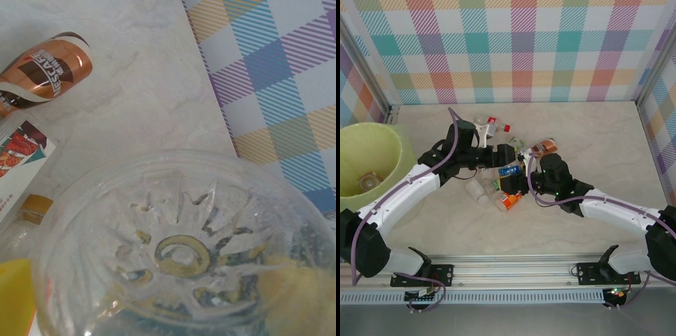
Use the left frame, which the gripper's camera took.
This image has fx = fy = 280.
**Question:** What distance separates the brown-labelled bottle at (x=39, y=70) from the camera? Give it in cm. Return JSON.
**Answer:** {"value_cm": 27.6}

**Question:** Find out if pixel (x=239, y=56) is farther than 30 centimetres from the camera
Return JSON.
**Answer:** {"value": true}

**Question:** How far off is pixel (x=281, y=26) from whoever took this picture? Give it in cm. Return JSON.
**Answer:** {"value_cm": 61.1}

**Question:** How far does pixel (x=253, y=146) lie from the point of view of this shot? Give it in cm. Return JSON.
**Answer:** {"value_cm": 71.5}

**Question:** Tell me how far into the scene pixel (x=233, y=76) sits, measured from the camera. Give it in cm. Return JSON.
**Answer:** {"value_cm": 69.7}

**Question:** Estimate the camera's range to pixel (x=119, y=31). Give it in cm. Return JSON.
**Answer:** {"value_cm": 47.2}

